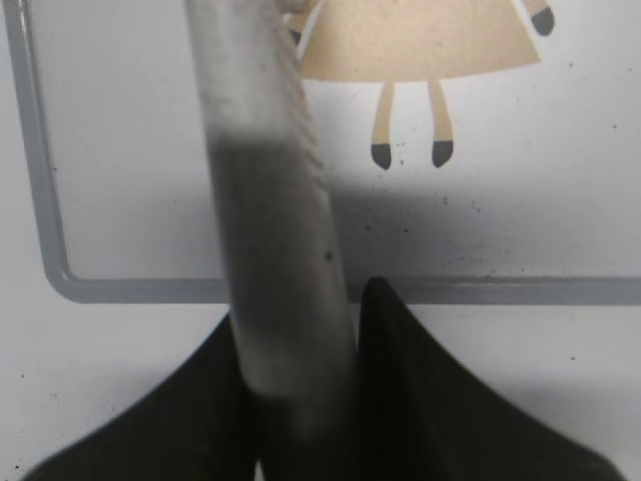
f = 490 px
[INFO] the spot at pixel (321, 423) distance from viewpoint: 0.08 m
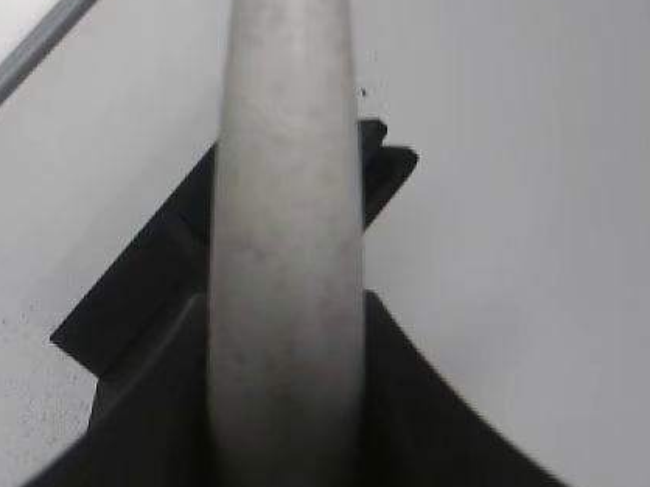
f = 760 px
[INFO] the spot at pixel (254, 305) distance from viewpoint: 0.08 m
